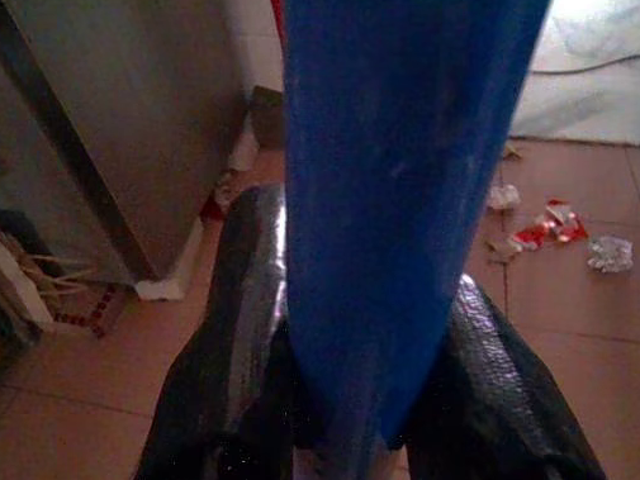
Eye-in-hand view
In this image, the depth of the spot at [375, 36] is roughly 5cm.
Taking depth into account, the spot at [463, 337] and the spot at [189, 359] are 3cm apart.
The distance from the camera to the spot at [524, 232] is 106cm.
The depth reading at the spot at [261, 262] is 7cm.
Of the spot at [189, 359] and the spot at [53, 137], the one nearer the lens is the spot at [189, 359].
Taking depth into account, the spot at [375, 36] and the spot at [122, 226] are 86cm apart.
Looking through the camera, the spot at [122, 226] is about 84cm away.
